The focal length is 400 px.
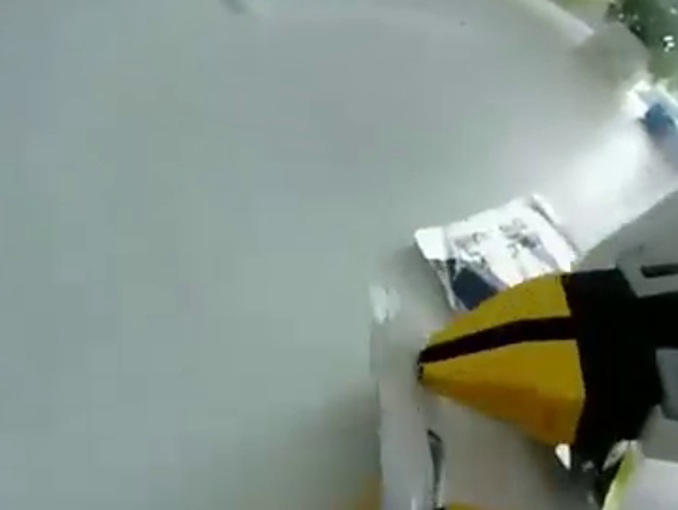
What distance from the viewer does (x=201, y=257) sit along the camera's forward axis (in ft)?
0.447

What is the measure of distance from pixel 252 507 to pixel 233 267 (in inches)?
3.08

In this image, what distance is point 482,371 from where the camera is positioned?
0.097m

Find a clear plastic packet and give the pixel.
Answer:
(399, 395)

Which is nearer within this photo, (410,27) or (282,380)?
(282,380)

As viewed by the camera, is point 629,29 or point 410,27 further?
point 629,29

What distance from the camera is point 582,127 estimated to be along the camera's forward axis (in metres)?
0.366

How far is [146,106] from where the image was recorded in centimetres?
16.6

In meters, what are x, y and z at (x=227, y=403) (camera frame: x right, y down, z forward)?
(-0.035, 0.042, 0.112)

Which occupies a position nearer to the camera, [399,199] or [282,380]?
[282,380]

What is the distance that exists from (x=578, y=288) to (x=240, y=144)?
0.478 feet

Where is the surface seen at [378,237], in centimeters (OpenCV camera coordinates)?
(1.6, -0.7, 16.7)

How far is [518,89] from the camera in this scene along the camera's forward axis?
33.7 centimetres

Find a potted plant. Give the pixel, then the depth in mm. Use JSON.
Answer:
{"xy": [654, 10], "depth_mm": 562}

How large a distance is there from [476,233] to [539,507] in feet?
0.427

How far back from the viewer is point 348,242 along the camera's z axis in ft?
0.526

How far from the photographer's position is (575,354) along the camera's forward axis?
87 mm

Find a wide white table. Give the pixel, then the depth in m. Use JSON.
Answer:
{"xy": [97, 248], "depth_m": 0.124}

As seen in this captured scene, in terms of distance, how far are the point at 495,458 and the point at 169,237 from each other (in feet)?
0.476

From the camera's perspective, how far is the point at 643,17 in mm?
588
